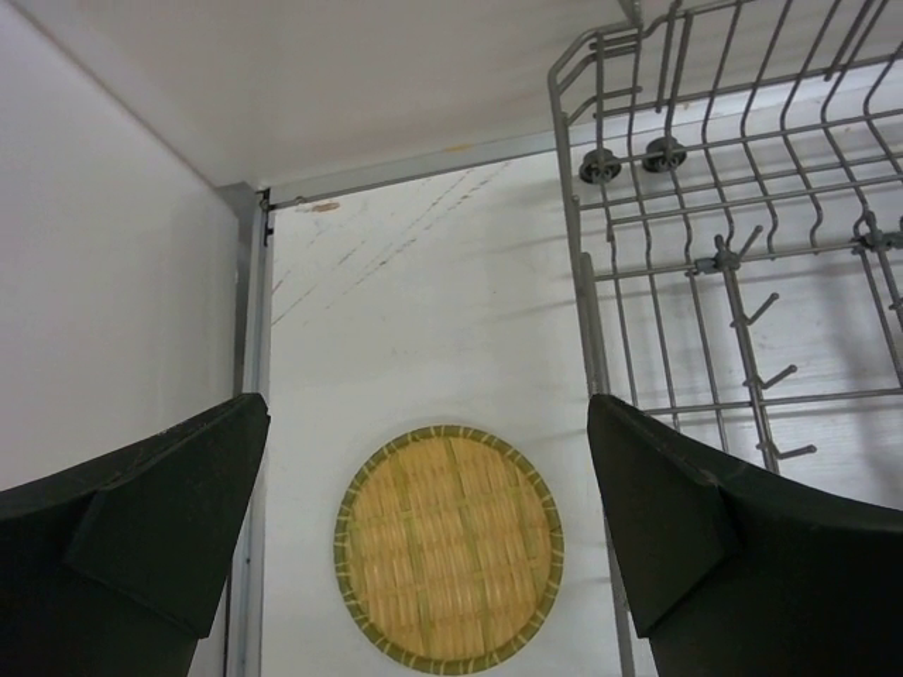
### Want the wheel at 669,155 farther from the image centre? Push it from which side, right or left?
left

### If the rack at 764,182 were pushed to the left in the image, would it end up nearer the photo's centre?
yes

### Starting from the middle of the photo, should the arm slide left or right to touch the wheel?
right

